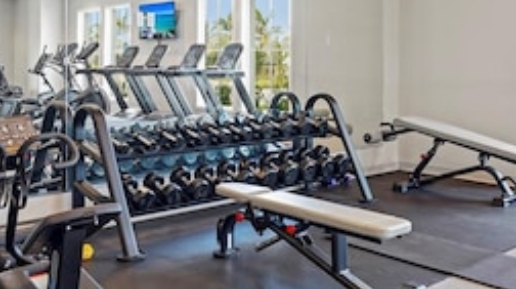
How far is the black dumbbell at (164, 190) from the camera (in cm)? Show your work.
Endpoints: (144, 187), (181, 187)
Physical size: about 28.6 cm
Size in pixels = 181 - 144 = 37 px
Focal length: about 650 px
Distance from the camera = focal length * physical size / size in pixels = 650 * 28.6 / 37 = 502.4 cm
